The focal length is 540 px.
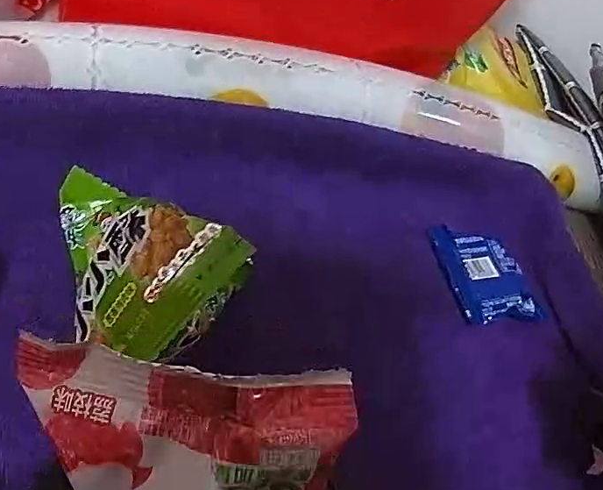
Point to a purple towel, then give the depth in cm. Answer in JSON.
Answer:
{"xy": [411, 403], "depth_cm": 20.8}

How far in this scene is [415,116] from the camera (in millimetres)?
262

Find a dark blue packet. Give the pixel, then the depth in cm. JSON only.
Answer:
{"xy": [479, 276], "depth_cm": 25.2}

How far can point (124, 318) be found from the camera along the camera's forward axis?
0.13 meters

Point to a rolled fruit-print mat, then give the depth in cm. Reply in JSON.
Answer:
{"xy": [17, 49], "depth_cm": 16.7}

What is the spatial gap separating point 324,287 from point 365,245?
3.6 centimetres

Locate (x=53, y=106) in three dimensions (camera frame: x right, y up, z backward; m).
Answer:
(-0.086, 0.052, -0.174)

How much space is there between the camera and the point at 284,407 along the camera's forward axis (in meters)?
0.09

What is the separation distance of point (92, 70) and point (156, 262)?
0.316ft

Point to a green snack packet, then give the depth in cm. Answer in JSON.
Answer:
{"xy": [147, 264], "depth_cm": 13.0}

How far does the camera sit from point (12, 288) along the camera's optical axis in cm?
15.7

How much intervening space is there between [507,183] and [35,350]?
276 millimetres

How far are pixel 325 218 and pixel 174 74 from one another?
9.0cm

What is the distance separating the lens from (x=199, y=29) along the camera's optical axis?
24.9cm

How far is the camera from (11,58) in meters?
0.17

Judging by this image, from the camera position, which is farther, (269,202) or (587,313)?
(587,313)

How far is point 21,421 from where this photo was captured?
0.14 m

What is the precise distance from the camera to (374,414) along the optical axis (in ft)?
0.64

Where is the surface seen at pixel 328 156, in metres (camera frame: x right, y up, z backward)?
(0.013, 0.040, -0.241)

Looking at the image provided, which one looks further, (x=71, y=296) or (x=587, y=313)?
(x=587, y=313)

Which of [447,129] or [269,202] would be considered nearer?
[269,202]
